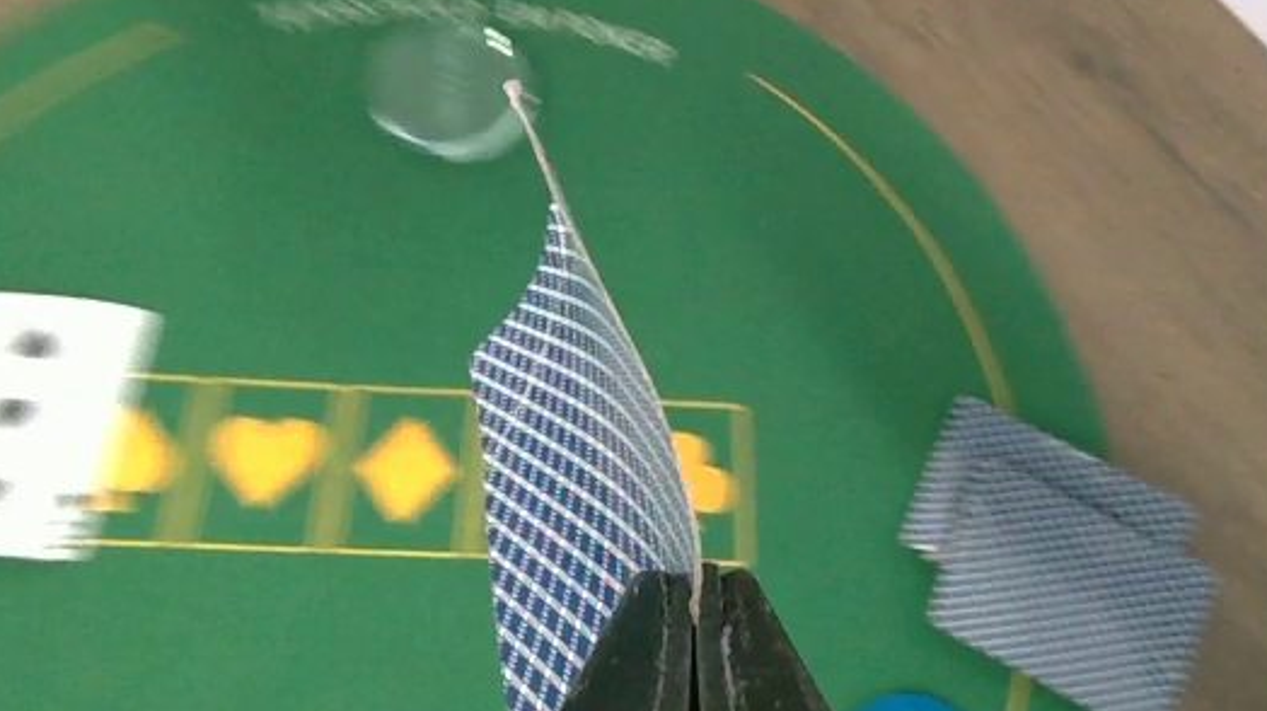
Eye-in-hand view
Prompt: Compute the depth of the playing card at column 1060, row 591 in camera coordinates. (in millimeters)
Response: approx. 311 mm

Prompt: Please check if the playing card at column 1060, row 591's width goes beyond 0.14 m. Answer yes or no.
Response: no

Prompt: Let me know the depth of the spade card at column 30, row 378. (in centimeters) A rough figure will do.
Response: approx. 31 cm

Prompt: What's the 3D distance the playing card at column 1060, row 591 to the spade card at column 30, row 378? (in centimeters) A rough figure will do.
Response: approx. 35 cm

